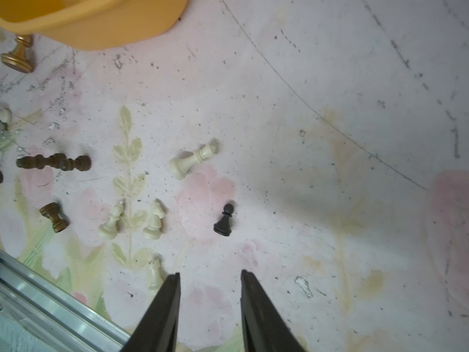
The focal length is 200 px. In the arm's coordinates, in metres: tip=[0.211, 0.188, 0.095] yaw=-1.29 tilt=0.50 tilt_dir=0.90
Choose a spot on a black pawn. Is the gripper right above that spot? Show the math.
Black pawn: at (224, 221)
Where the gripper would land: (236, 228)
Offset right in the picture ~ -0.009 m
Offset up in the picture ~ 0.007 m
Picture right, in the arm's axes = (cos(yaw), sin(yaw)) = (cos(-1.29), sin(-1.29)) = (0.277, -0.961)
Picture up, in the arm's axes = (-sin(yaw), cos(yaw)) = (0.961, 0.277)
Move = offset right * picture right + offset up * picture up = -0.009 * (0.277, -0.961) + 0.007 * (0.961, 0.277) = (0.004, 0.011) m
Goal = tip + move = (0.211, 0.188) + (0.004, 0.011) = (0.215, 0.199) m
Length of the move = sqrt(0.004**2 + 0.011**2) = 0.012 m
Lined up (within 0.02 m)? 0.012 < 0.02, so yes
